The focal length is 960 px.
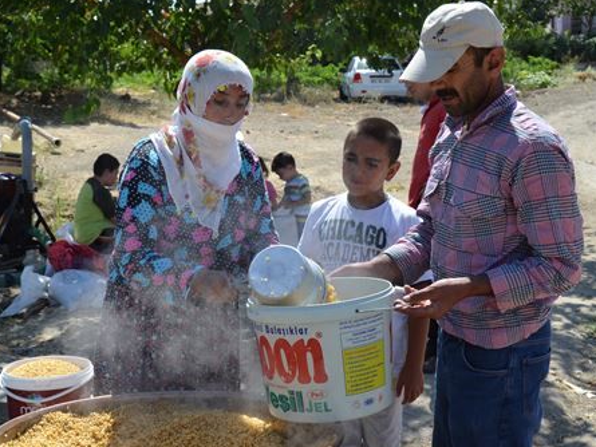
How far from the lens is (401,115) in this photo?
2330 centimetres

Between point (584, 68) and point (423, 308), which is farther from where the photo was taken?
point (584, 68)

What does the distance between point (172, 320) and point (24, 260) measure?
620 centimetres

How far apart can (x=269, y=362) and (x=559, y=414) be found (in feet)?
10.4

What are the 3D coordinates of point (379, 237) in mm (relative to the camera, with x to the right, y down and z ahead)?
(298, 51, 3533)

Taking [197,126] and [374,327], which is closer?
[374,327]

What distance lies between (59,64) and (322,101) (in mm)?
17928

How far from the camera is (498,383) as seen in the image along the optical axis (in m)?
2.55

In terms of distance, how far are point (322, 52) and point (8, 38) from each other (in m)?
2.81

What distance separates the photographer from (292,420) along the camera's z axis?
248 cm

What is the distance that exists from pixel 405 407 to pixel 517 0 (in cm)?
478

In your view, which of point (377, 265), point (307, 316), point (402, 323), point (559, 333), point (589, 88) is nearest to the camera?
point (307, 316)

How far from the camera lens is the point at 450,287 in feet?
7.99

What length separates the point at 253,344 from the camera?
331cm

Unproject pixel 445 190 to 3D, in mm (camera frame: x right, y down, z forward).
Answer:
(399, -89, 2631)

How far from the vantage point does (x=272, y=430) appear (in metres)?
2.79

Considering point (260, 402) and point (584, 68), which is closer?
point (260, 402)

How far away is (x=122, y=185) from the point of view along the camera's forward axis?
2978 millimetres

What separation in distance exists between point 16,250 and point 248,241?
21.2 ft

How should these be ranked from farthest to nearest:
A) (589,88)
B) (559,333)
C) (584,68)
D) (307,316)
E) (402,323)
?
1. (584,68)
2. (589,88)
3. (559,333)
4. (402,323)
5. (307,316)

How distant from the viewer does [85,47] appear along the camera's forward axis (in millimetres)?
7537

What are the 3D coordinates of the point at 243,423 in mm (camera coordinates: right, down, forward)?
(-164, 600, 2875)

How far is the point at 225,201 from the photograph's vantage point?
10.2ft
